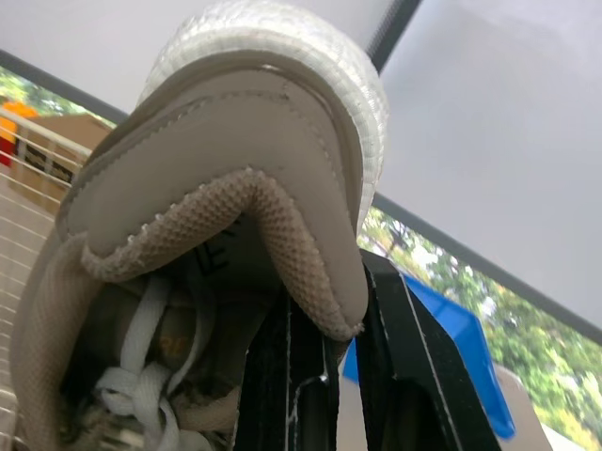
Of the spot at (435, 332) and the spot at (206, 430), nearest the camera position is the spot at (435, 332).
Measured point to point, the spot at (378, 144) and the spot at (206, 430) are 9cm apart.
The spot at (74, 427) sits 8cm from the camera.
